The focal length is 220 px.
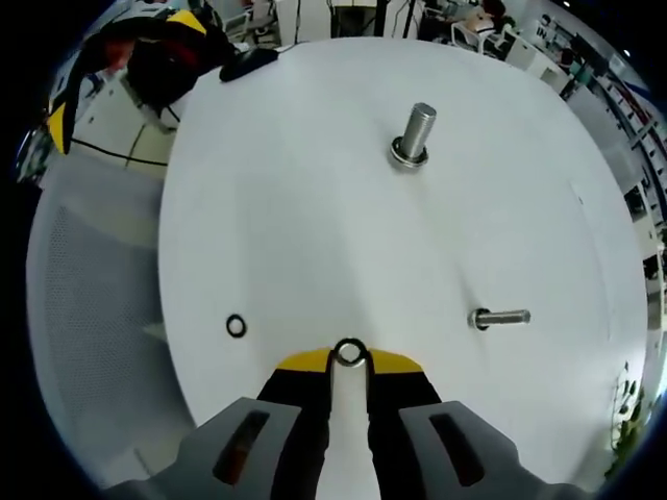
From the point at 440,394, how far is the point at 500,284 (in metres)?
0.109

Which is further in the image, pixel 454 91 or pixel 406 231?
pixel 454 91

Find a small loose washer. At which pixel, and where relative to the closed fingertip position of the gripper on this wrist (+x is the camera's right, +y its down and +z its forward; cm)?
(237, 326), offset (-8.4, -0.6, 2.7)

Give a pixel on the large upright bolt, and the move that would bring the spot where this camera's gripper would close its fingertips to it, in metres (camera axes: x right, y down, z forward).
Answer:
[416,134], offset (0.056, -0.157, 0.023)

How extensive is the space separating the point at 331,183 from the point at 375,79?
0.201 metres

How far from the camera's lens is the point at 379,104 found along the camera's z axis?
0.218m

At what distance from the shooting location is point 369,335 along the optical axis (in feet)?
0.499

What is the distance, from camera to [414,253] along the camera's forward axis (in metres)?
0.169

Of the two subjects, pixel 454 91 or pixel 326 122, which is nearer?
pixel 326 122

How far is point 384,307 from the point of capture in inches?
6.20

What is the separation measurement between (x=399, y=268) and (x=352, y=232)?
46 mm

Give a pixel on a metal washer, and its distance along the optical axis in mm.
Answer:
[351,342], 121 mm

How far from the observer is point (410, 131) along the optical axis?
150 mm

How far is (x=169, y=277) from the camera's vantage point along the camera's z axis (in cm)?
16.2

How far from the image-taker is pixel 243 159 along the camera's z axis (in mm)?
195

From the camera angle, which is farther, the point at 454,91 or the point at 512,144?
the point at 454,91

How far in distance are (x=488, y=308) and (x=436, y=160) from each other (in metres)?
0.149

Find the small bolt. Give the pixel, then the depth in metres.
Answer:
(500, 318), 0.120 metres

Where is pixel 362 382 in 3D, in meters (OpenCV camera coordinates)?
(0.016, 0.093, 0.142)

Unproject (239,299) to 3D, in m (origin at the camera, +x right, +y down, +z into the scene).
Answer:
(-0.079, 0.034, 0.159)

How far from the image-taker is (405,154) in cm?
17.3
